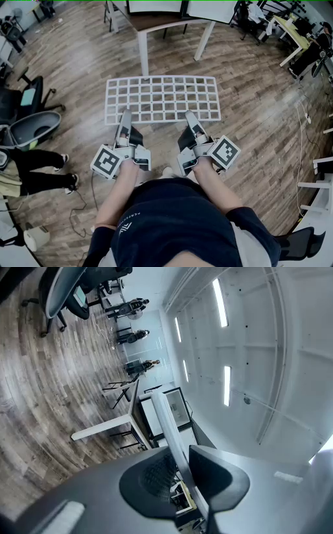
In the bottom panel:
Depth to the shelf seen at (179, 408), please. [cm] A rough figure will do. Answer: 117 cm
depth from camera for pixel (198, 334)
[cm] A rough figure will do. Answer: 392 cm
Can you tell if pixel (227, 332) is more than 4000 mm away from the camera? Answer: no
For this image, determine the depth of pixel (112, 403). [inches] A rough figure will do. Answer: 79 in
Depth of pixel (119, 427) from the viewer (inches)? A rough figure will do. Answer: 75 in
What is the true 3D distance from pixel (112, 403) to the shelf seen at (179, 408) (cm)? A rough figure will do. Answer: 155 cm
